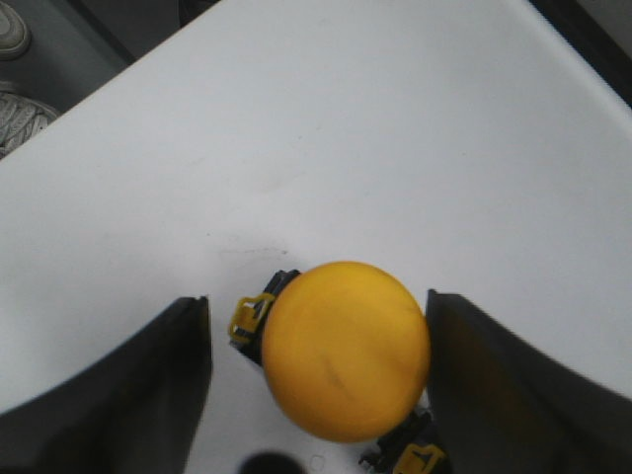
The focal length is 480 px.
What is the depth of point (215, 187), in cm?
18.3
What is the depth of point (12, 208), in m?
0.165
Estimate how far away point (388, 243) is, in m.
0.195
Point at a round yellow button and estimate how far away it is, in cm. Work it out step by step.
Location: (346, 353)
Endpoints: (345, 262), (345, 441)
Size in pixels = 441 - 262 = 179 px
Real size ≈ 3.9 cm
Distance = focal length · real size / size in pixels = 480 · 3.9 / 179 = 10.5 cm
